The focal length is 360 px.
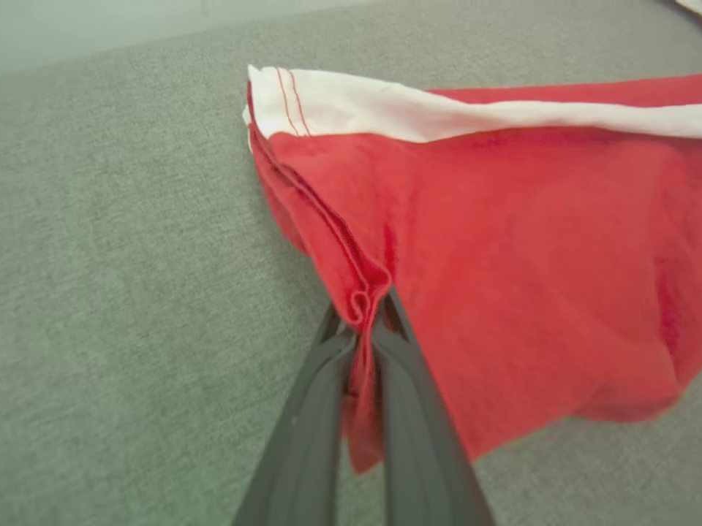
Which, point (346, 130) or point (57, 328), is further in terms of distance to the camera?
point (346, 130)

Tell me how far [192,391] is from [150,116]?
144 mm

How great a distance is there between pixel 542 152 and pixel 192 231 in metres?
0.171

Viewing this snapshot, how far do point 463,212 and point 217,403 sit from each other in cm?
12.3

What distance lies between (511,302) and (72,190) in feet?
0.622

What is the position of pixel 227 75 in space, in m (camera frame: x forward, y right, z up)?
(0.208, -0.071, 0.108)

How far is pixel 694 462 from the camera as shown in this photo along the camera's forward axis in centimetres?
13.7

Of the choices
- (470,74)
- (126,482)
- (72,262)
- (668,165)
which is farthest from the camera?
(470,74)

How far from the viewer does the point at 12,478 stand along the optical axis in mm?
101

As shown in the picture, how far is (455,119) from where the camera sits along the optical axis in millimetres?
169

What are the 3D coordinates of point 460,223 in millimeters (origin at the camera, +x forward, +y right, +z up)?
(151, 47, 17)

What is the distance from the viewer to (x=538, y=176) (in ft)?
0.558

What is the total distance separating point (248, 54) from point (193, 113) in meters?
0.061

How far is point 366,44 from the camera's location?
24.2 cm

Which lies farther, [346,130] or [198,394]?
[346,130]

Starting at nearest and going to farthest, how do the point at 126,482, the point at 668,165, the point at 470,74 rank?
the point at 126,482 < the point at 668,165 < the point at 470,74

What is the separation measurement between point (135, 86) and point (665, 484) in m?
0.316

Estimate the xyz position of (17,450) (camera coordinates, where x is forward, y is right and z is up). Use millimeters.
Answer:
(105, -104, -59)

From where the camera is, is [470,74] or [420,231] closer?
[420,231]

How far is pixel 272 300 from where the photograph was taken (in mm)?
139

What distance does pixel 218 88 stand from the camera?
20.1 cm

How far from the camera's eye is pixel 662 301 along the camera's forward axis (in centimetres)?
14.5

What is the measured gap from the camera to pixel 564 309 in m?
0.132
